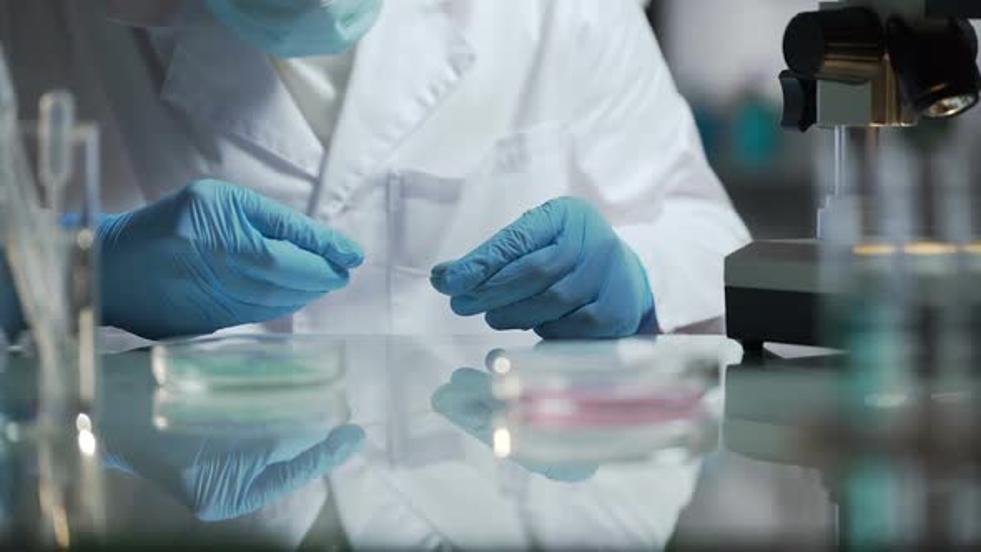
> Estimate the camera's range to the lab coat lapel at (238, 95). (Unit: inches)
About 53.4 inches
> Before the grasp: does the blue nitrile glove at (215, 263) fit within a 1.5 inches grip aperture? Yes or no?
No
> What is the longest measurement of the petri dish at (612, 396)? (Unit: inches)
About 3.4 inches
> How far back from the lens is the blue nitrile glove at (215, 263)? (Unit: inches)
About 43.3 inches
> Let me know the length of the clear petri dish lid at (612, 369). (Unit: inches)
About 3.9 inches
